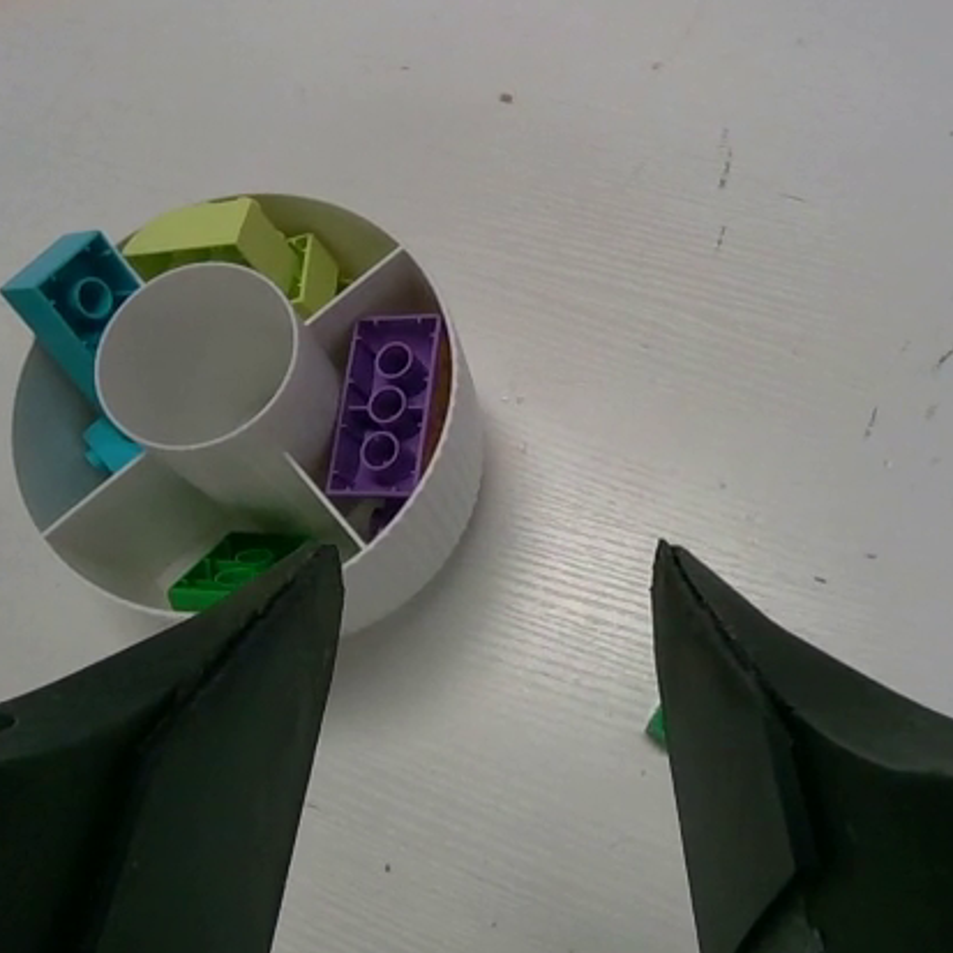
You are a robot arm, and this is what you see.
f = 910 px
> In the picture, if the cyan lego at (68, 291) slid a little to the right, would the sideways gap between the cyan lego at (68, 291) and the purple brick at (391, 354) widen?
no
> If you tore the picture into two strips with a vertical tear separating the purple brick at (391, 354) from the cyan lego at (68, 291), which strip would the cyan lego at (68, 291) be on, the left or right strip?
left
